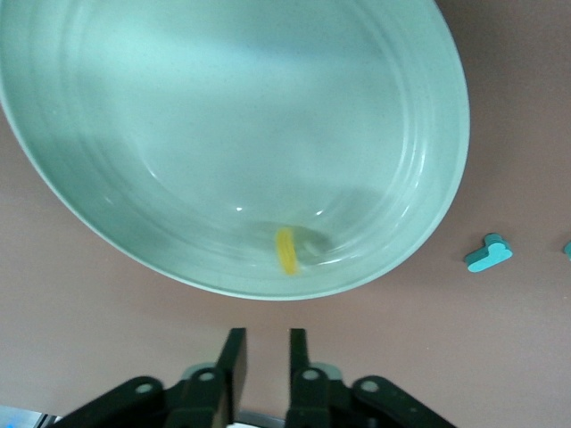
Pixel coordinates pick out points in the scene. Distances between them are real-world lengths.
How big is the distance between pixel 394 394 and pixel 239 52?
13.8cm

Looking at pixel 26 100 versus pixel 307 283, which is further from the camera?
pixel 307 283

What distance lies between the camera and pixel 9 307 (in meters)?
0.34

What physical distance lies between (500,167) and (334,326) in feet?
0.58

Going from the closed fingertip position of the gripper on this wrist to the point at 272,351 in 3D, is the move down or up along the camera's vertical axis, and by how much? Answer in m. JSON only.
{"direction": "down", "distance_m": 0.065}

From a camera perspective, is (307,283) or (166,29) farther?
(307,283)

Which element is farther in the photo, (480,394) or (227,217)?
(480,394)

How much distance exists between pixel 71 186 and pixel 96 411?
0.422ft

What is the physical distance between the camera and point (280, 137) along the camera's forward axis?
0.17 meters

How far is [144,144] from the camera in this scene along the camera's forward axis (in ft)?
0.59

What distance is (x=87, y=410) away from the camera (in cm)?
9.8

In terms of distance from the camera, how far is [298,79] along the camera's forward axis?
0.477 feet

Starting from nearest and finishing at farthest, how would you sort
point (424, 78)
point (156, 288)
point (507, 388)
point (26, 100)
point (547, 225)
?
point (424, 78) < point (26, 100) < point (547, 225) < point (156, 288) < point (507, 388)

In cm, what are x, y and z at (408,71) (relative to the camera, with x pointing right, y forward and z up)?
(4.6, 13.1, 5.6)

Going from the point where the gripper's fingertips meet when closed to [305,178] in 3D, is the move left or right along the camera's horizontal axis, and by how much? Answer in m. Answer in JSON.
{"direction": "right", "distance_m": 0.019}

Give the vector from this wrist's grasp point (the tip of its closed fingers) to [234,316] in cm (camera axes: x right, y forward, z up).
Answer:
(-3.6, 12.9, -2.2)

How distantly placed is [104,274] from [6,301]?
147 mm

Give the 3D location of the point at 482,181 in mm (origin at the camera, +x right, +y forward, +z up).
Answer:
(96, 170, 18)

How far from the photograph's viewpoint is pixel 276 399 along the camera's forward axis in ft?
1.35

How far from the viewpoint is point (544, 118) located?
0.14m

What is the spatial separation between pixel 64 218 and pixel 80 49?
5.21 inches

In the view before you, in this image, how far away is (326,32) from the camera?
131 millimetres

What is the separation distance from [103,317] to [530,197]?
355 mm

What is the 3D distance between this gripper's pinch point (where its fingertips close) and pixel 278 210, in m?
0.07

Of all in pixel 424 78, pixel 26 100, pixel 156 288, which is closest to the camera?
pixel 424 78

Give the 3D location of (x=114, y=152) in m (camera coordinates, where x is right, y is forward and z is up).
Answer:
(-0.093, 0.183, 0.035)

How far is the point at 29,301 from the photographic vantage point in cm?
32.9
